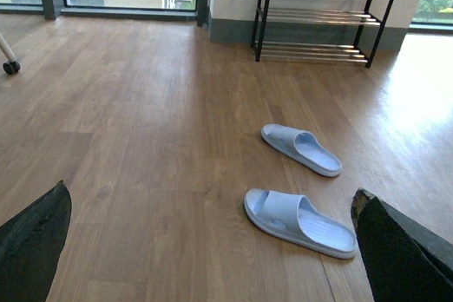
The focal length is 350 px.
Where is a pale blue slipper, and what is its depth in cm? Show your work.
Location: (298, 144)
Edge pixels: (265, 125), (341, 168)
Span in pixels = √((341 − 265)² + (168 − 125)²) = 87 px
Actual span ≈ 21.9 cm
Distance from the camera = focal length × actual span ÷ span in pixels = 350 × 21.9 ÷ 87 = 88.1 cm
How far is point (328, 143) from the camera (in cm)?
96.6
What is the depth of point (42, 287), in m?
0.085
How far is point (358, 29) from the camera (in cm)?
156.6
